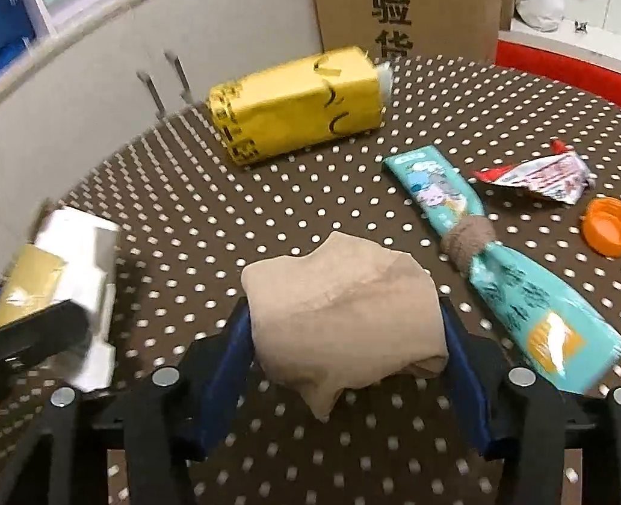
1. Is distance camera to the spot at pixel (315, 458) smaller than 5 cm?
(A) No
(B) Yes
(A)
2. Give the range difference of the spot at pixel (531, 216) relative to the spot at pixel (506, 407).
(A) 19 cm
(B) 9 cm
(B)
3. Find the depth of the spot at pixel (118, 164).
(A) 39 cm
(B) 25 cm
(B)
